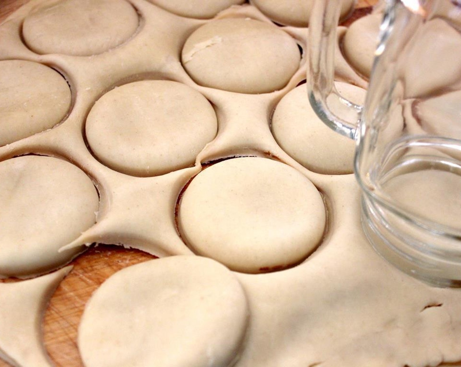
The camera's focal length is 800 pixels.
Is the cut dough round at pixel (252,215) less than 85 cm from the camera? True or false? true
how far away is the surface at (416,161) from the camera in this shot That's 43.6 cm.
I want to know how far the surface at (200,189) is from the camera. It's roughly 41.7 cm from the lens.
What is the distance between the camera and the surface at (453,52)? 46.0 cm, roughly.
